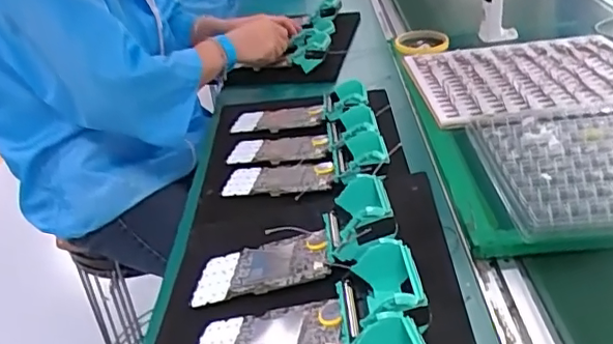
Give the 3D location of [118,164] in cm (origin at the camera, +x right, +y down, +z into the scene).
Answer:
(-31.5, -1.3, 97.4)

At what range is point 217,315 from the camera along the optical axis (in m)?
0.482

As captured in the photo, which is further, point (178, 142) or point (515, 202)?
point (178, 142)

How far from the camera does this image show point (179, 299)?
51.7 centimetres

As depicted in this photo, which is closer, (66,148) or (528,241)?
(528,241)

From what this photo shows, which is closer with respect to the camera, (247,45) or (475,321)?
(475,321)

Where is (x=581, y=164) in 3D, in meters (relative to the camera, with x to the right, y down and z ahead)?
(0.291, -0.008, 0.615)

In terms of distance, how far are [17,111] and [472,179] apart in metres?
0.711

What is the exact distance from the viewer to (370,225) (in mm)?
448

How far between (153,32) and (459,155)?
54.4 centimetres

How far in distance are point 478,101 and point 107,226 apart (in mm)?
623

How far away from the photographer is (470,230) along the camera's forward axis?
558 mm

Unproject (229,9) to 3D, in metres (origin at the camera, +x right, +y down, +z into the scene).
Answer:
(-0.276, -0.580, 2.079)

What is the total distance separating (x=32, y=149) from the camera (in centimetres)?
95.6

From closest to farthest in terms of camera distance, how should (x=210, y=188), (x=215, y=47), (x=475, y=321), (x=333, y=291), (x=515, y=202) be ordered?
(x=333, y=291), (x=475, y=321), (x=515, y=202), (x=210, y=188), (x=215, y=47)

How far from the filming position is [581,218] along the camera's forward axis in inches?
21.23

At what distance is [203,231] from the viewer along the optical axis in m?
0.597

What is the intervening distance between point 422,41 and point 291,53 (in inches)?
9.37

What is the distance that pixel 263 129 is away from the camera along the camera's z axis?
0.814m

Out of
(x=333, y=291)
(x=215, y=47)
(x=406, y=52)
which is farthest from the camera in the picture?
(x=406, y=52)

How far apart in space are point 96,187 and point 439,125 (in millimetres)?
567

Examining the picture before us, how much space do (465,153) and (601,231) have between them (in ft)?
0.602

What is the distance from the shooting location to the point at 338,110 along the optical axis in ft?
2.566
